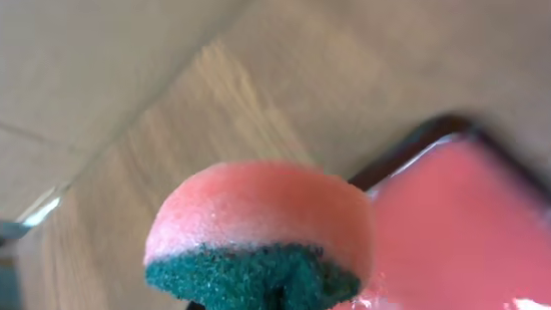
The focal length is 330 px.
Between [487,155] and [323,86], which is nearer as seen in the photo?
[487,155]

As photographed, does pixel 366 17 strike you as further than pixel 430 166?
Yes

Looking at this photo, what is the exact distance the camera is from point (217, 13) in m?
0.37

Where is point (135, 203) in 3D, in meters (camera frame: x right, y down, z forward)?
(-0.165, 0.057, 0.373)

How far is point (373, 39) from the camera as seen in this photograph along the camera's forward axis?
0.972 feet

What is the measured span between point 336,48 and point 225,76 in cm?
12.3

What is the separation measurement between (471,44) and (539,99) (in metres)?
0.06

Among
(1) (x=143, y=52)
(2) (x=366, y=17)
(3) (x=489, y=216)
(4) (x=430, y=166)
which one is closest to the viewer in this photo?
(3) (x=489, y=216)

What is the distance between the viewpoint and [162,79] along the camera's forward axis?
0.40 m

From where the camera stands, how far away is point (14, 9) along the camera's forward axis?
278 millimetres

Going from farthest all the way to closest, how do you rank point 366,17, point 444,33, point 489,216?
point 366,17, point 444,33, point 489,216

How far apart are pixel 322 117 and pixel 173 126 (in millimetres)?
180

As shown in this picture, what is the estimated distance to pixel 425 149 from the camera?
244 millimetres

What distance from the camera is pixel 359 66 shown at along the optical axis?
0.29 metres

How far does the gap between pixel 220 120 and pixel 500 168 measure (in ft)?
0.81

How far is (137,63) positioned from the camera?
370mm

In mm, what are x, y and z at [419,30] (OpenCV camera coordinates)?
(120, -104, 281)

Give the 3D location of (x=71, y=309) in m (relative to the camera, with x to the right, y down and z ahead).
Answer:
(-0.249, 0.189, 0.377)

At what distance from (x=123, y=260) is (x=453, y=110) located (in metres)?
0.36

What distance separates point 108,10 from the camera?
1.042 feet

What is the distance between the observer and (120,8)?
321 mm

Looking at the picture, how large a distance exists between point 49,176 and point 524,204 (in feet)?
1.66

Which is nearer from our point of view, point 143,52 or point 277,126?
point 277,126
